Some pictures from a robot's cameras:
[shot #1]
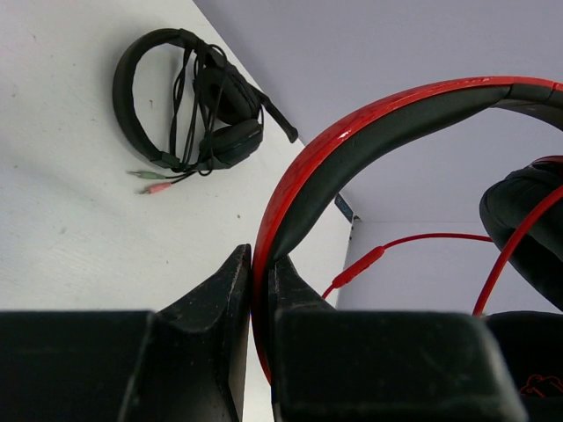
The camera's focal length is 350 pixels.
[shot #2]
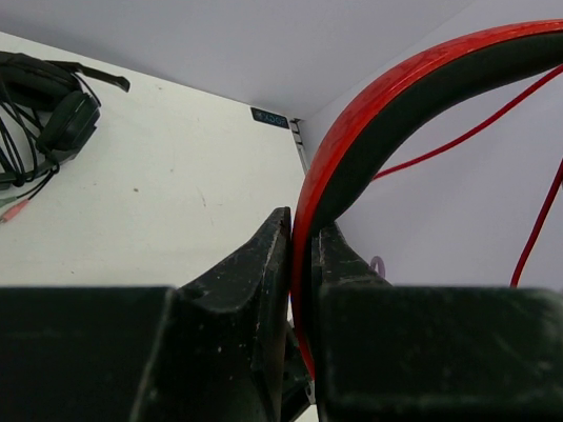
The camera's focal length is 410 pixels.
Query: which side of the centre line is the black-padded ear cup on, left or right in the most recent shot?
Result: left
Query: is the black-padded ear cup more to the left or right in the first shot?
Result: right
